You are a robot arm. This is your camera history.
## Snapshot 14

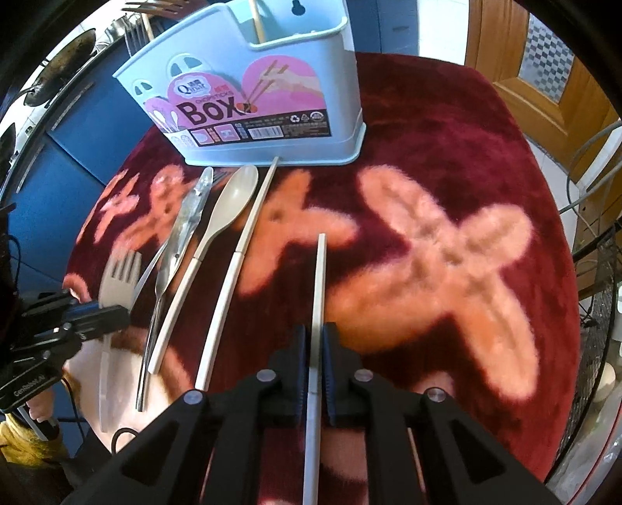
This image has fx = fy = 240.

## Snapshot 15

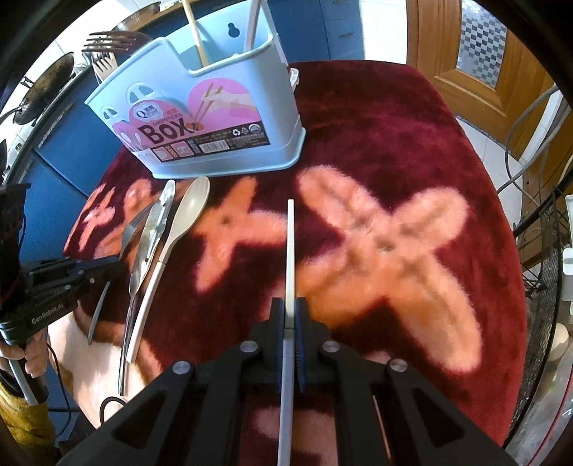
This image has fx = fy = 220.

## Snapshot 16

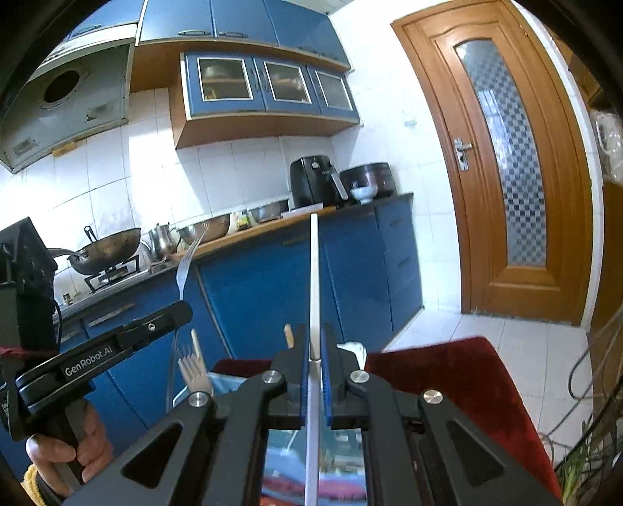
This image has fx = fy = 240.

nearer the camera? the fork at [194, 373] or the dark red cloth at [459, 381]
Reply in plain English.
The fork.
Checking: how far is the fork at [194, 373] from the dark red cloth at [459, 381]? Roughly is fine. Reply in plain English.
Roughly 34 centimeters.
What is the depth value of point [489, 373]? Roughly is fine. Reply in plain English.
About 26 centimeters.
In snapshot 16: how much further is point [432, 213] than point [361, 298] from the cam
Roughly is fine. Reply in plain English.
Just about 19 centimeters.
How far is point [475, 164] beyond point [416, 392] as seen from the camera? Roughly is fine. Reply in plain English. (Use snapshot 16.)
It's 67 centimeters deeper.
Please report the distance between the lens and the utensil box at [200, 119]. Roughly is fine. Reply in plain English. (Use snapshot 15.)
Roughly 13 centimeters.
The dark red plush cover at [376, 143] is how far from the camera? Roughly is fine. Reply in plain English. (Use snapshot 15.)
About 17 centimeters.
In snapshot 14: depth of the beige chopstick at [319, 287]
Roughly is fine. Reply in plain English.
Its depth is about 13 centimeters.
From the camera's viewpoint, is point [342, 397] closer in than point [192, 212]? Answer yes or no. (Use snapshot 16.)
yes
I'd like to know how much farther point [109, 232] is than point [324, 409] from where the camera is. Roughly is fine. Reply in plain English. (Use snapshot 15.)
11 centimeters more distance.
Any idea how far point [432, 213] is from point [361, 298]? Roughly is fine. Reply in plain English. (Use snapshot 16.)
71 centimeters or so.
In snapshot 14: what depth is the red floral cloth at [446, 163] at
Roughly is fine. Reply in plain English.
Around 15 centimeters.
